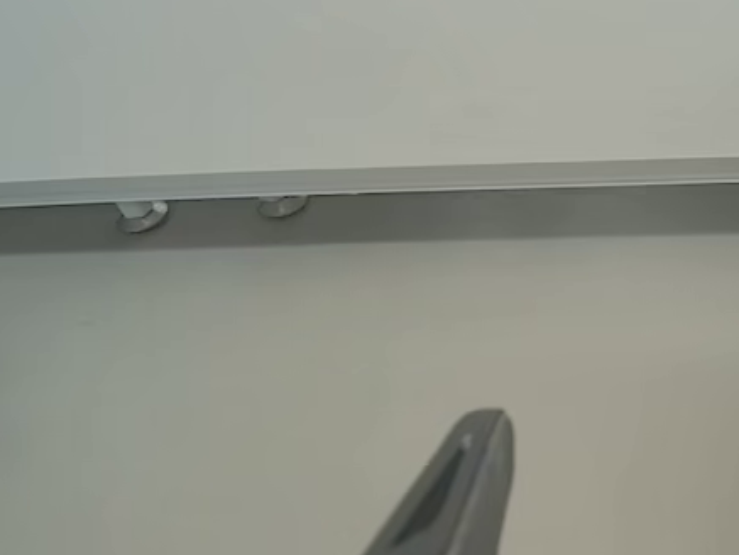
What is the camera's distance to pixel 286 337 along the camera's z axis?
1.981ft

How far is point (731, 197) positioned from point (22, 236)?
55.6 cm

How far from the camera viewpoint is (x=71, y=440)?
58.9cm

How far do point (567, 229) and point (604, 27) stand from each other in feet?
0.552

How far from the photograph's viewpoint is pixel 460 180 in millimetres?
573

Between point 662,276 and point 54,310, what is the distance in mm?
437

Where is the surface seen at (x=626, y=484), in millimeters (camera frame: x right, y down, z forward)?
(137, 115, 440)

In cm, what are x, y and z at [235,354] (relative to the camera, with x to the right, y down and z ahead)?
(-8.4, 5.3, 60.5)

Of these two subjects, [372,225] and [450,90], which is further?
[372,225]

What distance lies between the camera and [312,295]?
628mm

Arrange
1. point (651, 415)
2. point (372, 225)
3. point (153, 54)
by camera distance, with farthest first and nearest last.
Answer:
point (372, 225) → point (153, 54) → point (651, 415)

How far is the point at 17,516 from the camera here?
1.828ft

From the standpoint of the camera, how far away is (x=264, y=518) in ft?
1.642

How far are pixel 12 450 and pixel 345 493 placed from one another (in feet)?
0.739

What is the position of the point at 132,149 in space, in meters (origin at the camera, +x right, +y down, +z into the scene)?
(-0.145, -0.080, 0.622)

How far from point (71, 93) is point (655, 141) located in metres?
0.362

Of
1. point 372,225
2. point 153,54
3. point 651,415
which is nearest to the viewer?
point 651,415

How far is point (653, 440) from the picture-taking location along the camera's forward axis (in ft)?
1.487

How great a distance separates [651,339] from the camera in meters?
0.507

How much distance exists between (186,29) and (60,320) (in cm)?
24.7

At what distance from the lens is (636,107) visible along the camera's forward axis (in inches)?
19.68

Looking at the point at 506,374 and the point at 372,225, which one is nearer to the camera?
the point at 506,374
